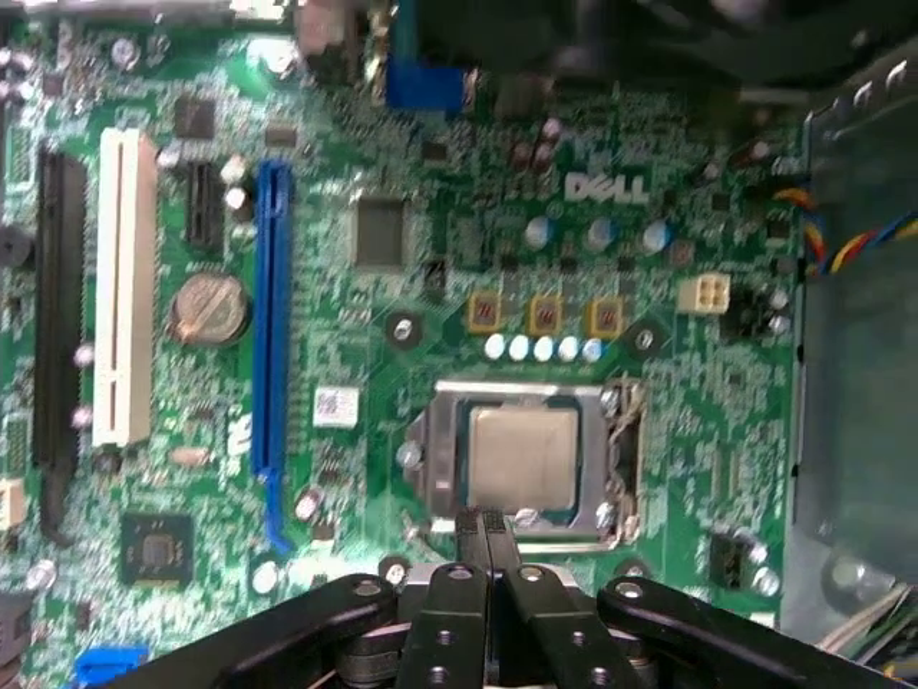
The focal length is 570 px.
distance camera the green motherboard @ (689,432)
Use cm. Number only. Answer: 18.1
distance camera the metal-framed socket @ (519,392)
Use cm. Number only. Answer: 17.3
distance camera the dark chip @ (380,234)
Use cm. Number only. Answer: 17.4
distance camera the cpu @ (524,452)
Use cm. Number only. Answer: 17.2
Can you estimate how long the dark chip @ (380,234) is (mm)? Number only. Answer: 23
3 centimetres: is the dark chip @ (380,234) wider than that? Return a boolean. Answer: false
